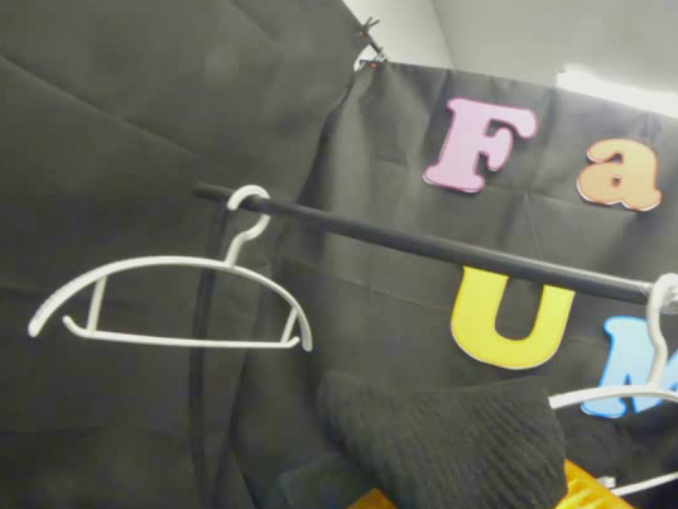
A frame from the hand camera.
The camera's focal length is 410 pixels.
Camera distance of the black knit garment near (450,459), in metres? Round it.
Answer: 0.08 metres
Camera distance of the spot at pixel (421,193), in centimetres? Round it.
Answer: 121 centimetres
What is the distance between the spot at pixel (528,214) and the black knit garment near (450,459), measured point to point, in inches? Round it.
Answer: 44 inches
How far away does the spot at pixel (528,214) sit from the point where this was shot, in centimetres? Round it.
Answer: 105 centimetres
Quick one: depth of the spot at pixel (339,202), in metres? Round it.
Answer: 1.30 metres
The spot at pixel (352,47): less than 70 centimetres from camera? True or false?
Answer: false
